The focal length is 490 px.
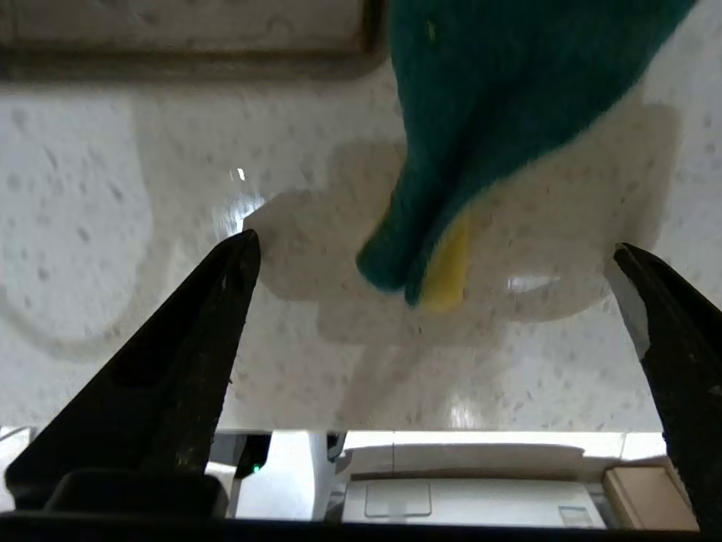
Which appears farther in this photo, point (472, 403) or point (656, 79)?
point (472, 403)

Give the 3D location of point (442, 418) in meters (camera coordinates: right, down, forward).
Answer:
(0.026, 0.046, 0.150)

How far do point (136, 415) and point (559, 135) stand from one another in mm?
93

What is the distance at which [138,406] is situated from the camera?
0.073 metres

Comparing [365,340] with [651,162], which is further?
[365,340]

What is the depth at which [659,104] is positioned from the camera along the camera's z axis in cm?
11.0

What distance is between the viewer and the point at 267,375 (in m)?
0.146

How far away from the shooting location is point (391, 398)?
0.147m

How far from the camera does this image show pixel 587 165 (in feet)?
0.382

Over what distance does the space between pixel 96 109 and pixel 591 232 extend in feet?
0.413

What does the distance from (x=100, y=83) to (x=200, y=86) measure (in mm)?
23

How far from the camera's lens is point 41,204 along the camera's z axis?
12.8 cm

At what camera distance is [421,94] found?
9.7cm

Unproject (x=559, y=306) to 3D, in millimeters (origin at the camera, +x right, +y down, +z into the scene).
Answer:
(56, 10, 133)

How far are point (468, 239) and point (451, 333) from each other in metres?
0.029

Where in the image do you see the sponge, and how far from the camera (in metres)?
(505, 113), 0.097 metres

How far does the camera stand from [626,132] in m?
0.113

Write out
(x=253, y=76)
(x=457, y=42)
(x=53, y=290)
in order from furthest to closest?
(x=53, y=290) > (x=253, y=76) > (x=457, y=42)
